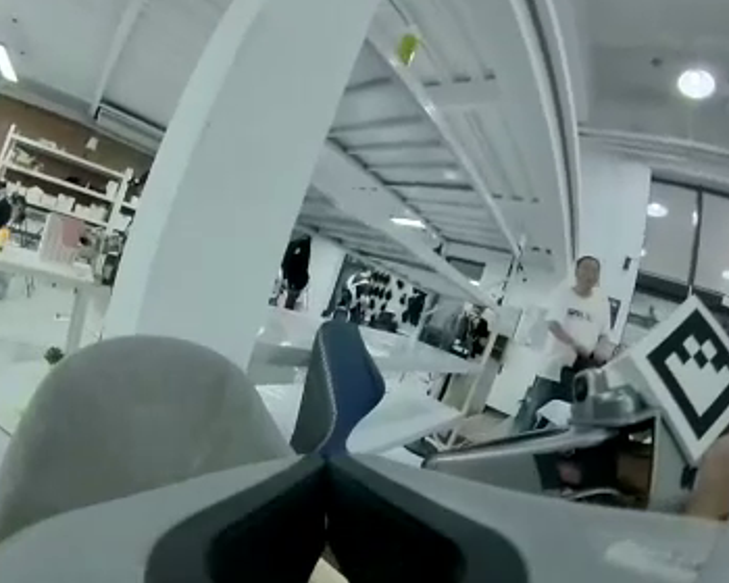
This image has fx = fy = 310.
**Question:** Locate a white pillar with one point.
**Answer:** (x=275, y=86)

